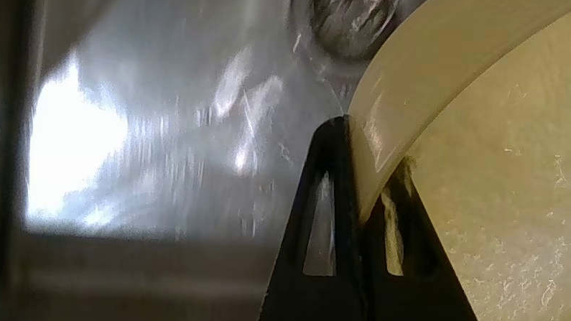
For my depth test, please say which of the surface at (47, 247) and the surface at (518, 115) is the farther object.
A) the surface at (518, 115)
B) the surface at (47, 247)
B)
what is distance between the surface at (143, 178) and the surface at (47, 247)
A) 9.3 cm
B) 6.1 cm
A)
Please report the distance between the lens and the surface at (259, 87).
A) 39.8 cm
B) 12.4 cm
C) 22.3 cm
A)
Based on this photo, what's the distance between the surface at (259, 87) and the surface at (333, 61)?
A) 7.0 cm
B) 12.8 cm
A)
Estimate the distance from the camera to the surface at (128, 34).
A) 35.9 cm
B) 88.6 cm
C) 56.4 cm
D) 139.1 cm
A)
